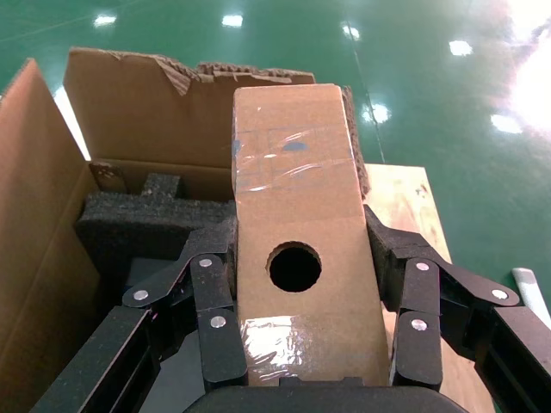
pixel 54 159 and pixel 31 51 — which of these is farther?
pixel 31 51

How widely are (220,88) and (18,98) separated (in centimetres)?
18.5

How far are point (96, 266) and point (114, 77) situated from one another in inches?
10.14

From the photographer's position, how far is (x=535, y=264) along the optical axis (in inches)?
54.48

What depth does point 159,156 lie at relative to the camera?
0.47 meters

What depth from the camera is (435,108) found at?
70.57 inches

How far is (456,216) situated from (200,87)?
1.33 m

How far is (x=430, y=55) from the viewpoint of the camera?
199.9 cm

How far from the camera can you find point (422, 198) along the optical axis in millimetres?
1372

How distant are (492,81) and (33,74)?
2.17 meters

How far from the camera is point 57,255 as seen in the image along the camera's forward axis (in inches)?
16.04

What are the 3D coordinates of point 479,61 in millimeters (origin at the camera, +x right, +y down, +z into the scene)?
(1103, -786, 2019)

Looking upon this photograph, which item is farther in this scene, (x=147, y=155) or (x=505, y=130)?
(x=505, y=130)

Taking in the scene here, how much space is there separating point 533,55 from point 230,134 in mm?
2375

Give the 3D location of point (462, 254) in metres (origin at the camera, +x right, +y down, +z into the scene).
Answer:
(0.688, 0.176, 1.366)

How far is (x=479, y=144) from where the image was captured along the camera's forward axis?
1.70 m

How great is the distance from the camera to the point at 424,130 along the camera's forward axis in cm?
170.9

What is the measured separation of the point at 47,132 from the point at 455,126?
1764 millimetres

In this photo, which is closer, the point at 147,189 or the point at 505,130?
the point at 147,189

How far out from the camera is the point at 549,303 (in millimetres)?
1305

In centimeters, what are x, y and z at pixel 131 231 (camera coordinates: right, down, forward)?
(-17.0, 2.9, 44.3)
